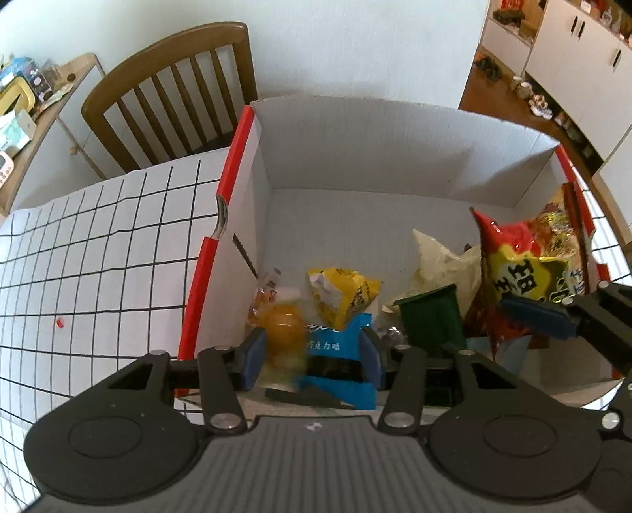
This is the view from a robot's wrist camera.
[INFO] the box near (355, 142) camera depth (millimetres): 230
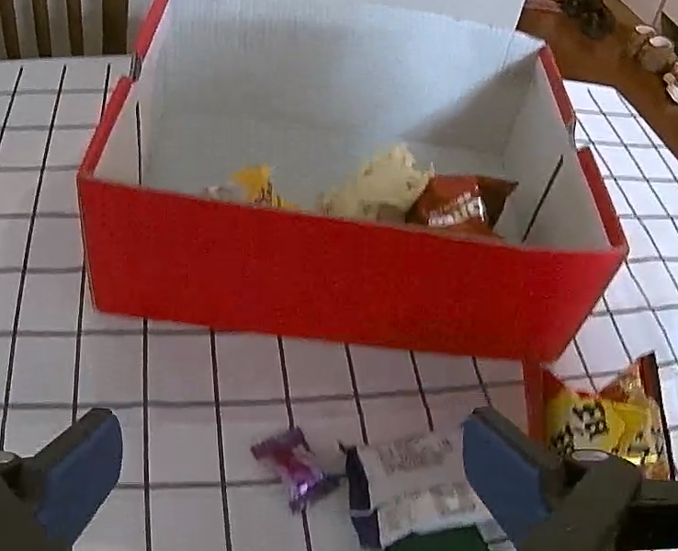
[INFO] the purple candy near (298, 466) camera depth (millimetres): 328
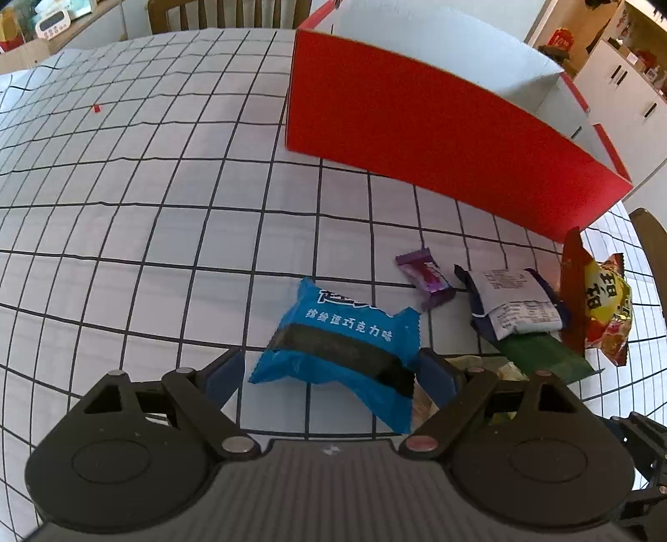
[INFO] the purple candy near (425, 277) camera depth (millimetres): 195
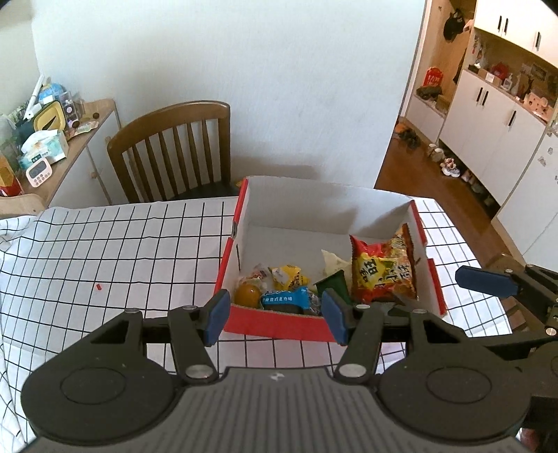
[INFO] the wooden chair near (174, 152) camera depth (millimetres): 883
